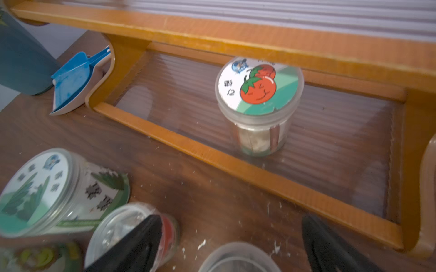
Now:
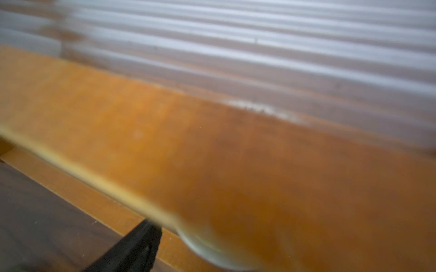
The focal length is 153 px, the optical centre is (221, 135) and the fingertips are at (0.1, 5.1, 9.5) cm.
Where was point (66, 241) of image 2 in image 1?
[141, 157]
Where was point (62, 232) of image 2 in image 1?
[138, 153]
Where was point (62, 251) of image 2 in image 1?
[140, 163]
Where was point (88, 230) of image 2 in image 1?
[155, 152]
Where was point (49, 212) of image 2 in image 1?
[128, 142]
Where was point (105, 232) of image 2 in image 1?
[166, 153]
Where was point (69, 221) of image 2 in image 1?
[142, 147]
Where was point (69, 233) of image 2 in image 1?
[142, 153]
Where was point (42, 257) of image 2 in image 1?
[128, 166]
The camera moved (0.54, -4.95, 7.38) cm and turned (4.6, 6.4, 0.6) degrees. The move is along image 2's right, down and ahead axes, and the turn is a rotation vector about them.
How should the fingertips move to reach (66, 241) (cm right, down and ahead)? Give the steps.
Match in image 1: (141, 157)
Lens distortion: small
Corrected for the turn = (141, 157) rotated by (-4.6, -6.4, -0.6) degrees = (117, 173)
Shift in y = 173 - 241 = -68 px
Pixels from centre = 173 - 135 = 38 px
Depth = (focal length * move down - pixels from centre * move ahead) / shift = (153 * (-4.95) - 38 * 7.38) / (-68) = (-757.35 - 280.44) / (-68) = -1037.79 / (-68) = 15.3 cm
Right of the camera: about -15.5 cm
Down from the camera: about 9.9 cm
Offset = (right, down, depth) - fingertips = (-15.5, 9.9, 15.3) - (0.1, 5.1, 9.5) = (-15.6, 4.8, 5.8) cm
Would closing now pinch that exact spot? no
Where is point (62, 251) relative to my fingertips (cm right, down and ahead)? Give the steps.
Match in image 1: (140, 163)
Lens distortion: small
Corrected for the turn = (140, 163) rotated by (-4.6, -6.4, -0.6) degrees = (115, 179)
Shift in y = 179 - 251 = -72 px
Pixels from centre = 179 - 135 = 44 px
Depth = (focal length * move down - pixels from centre * move ahead) / shift = (153 * (-4.95) - 44 * 7.38) / (-72) = (-757.35 - 324.72) / (-72) = -1082.07 / (-72) = 15.0 cm
Right of the camera: about -15.6 cm
Down from the camera: about 10.6 cm
Offset = (right, down, depth) - fingertips = (-15.6, 10.6, 15.0) - (0.1, 5.1, 9.5) = (-15.7, 5.5, 5.5) cm
Would closing now pinch that exact spot? no
